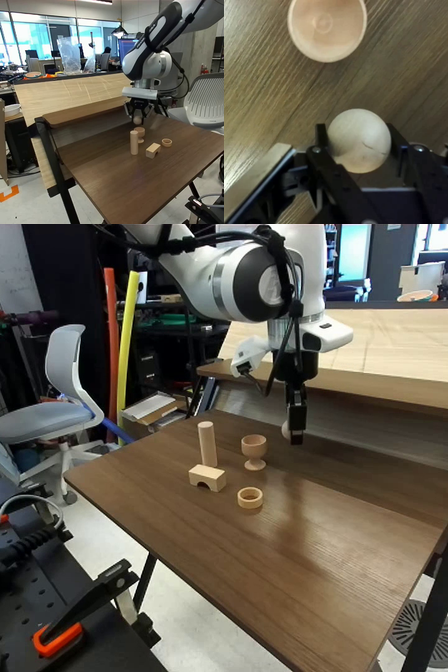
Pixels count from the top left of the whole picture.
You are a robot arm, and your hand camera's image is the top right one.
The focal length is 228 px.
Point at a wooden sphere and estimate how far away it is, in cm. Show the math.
Location: (359, 143)
Edge pixels: (354, 109), (366, 173)
Span in the image = sqrt((366 - 354)^2 + (173 - 109)^2) = 65 px
Actual span ≈ 4.2 cm
Distance = focal length * actual span / span in the image = 228 * 4.2 / 65 = 14.7 cm
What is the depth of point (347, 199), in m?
0.081
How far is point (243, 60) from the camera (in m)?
0.193
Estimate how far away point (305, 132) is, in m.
0.223
